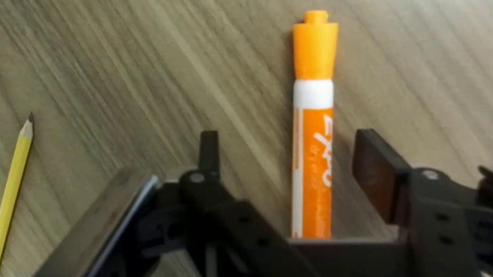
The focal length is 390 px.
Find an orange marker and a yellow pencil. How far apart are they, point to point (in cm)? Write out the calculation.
Orange marker: at (315, 33), depth ≈ 16.7 cm
Yellow pencil: at (25, 135), depth ≈ 21.1 cm
Difference across the image ≈ 15.2 cm
Depth difference = 21.1 - 16.7 = 4.4 cm
Straight-line distance = √(difference across the image² + depth difference²) = √(15.2² + 4.4²) = 15.8 cm
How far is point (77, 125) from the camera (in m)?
0.21
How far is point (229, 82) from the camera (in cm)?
18.9
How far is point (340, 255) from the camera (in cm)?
9.2
